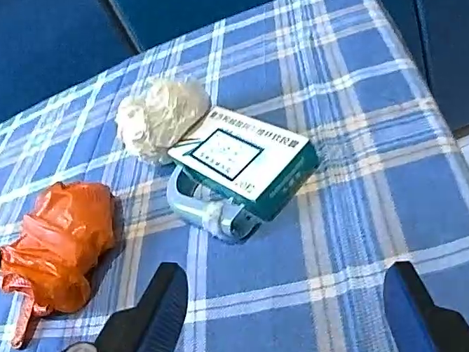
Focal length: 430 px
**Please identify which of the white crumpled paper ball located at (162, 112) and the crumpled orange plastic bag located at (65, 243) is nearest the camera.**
Between the white crumpled paper ball located at (162, 112) and the crumpled orange plastic bag located at (65, 243), the one that comes first in depth is the crumpled orange plastic bag.

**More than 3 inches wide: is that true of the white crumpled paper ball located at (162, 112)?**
no

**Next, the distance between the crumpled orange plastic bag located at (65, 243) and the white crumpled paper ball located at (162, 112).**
Measured point to point, the crumpled orange plastic bag located at (65, 243) and the white crumpled paper ball located at (162, 112) are 4.1 inches apart.

